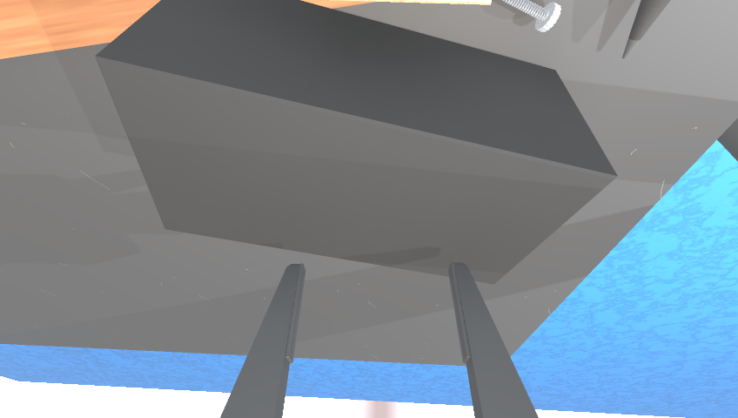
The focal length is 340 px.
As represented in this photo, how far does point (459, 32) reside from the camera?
0.137 m

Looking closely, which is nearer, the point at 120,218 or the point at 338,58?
the point at 338,58

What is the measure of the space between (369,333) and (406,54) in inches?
13.92

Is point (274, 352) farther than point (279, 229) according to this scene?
No

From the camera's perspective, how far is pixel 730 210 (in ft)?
3.747

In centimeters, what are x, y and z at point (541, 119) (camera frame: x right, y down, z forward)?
(5.8, -3.0, 11.4)

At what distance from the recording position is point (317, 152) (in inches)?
4.00

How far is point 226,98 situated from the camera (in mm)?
89

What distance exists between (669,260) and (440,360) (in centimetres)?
146.0

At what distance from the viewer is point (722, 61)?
0.460ft

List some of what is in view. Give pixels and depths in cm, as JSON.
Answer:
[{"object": "box", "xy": [348, 136], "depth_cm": 9.6}]

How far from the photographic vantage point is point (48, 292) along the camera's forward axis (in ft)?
1.192

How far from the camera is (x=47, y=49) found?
150mm

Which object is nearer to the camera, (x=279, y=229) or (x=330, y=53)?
(x=330, y=53)

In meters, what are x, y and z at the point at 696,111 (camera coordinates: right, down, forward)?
(0.153, -0.046, 0.158)

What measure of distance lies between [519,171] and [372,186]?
0.046 meters

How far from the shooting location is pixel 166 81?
0.282 feet

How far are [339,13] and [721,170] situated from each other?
1.384 meters
